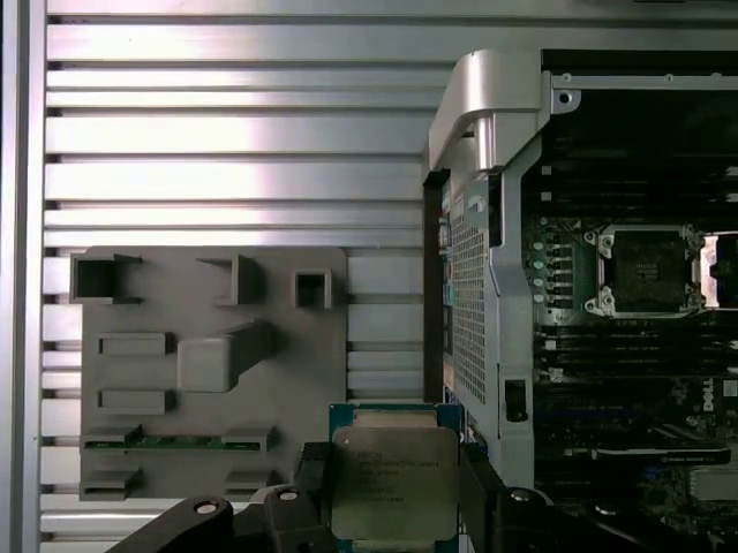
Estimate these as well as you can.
- From the camera, how far is the socket at column 644, row 270? (Unit: cm)
= 36.3
- In this picture, how far from the camera is the point at column 355, row 209? (Unit: cm)
= 38.7
- How far off is the point at column 294, row 380 from whoever took this picture? (Unit: cm)
= 37.7
- camera distance: the point at column 415, row 328 less than the point at column 491, row 184?
= No
- What's the distance to the point at column 102, row 197 from the camera position? (Unit: cm)
= 38.6
- Estimate the camera's range to the point at column 303, row 340. (Unit: cm)
= 37.8
